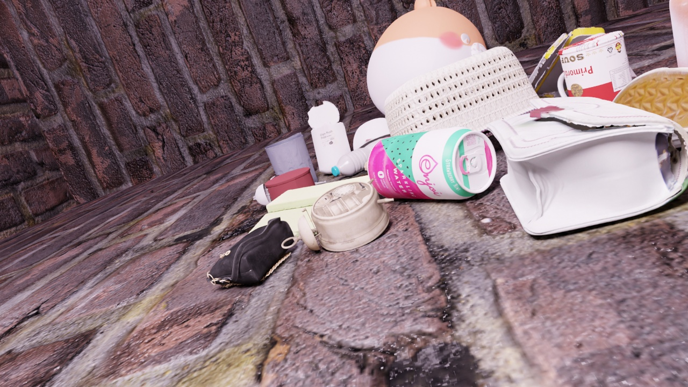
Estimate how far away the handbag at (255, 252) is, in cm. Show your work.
Edges: (212, 284), (288, 224)
True size: about 11.9 cm
Size in pixels = sqrt((288 - 212)^2 + (284 - 224)^2) = 97 px
Focal length: about 490 px
Depth = focal length * true size / size in pixels = 490 * 11.9 / 97 = 60.1 cm
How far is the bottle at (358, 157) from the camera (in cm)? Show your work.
Edges: (332, 174), (380, 138)
True size: about 12.0 cm
Size in pixels = sqrt((380 - 332)^2 + (174 - 138)^2) = 60 px
Depth = focal length * true size / size in pixels = 490 * 12.0 / 60 = 98.0 cm
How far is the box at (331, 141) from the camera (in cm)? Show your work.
Edges: (316, 106), (331, 173)
True size: about 15.0 cm
Size in pixels = sqrt((331 - 316)^2 + (173 - 106)^2) = 69 px
Depth = focal length * true size / size in pixels = 490 * 15.0 / 69 = 106.5 cm
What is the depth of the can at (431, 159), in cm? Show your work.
Edges: (366, 165), (496, 165)
True size: about 17.0 cm
Size in pixels = 496 - 366 = 130 px
Depth = focal length * true size / size in pixels = 490 * 17.0 / 130 = 64.1 cm
